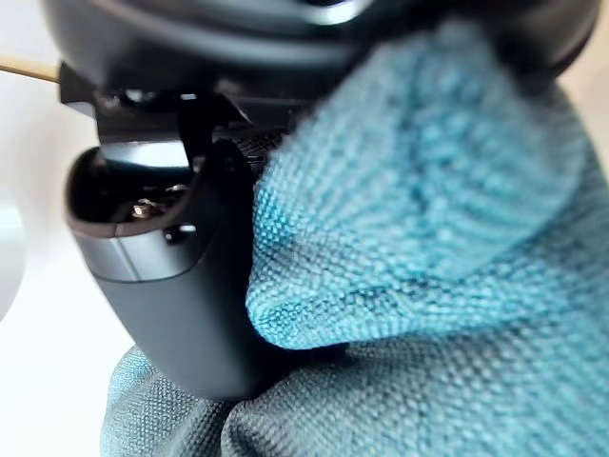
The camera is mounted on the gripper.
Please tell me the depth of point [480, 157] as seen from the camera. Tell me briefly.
Point [480, 157] is at a depth of 1.7 in.
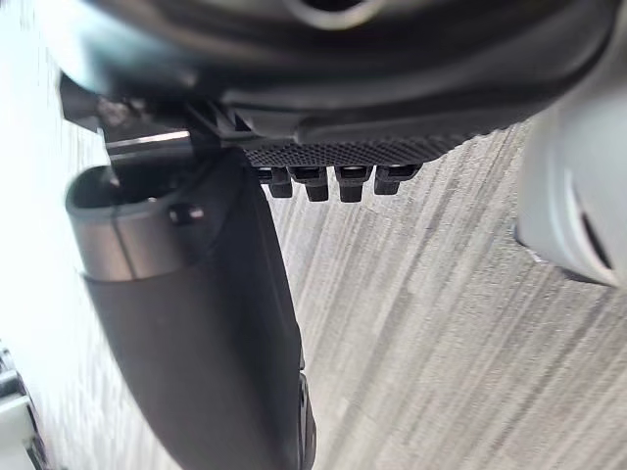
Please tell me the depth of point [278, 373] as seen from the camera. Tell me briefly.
Point [278, 373] is at a depth of 2.5 in.
